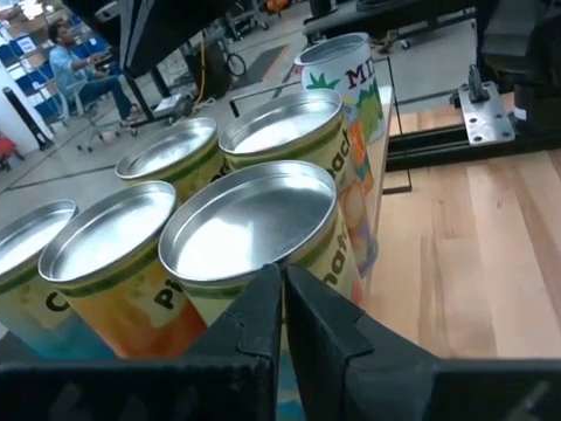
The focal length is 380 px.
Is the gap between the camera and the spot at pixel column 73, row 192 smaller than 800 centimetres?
yes
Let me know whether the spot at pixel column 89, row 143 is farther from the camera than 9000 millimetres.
no
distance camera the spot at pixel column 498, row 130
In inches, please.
The spot at pixel column 498, row 130 sits about 20.5 inches away.
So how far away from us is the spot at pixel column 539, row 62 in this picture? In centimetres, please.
I'd say 43.6 centimetres.
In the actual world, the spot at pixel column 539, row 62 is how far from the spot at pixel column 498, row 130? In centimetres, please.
I'd say 10.2 centimetres.
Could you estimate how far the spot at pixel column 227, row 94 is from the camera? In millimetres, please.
The spot at pixel column 227, row 94 sits about 3960 millimetres away.
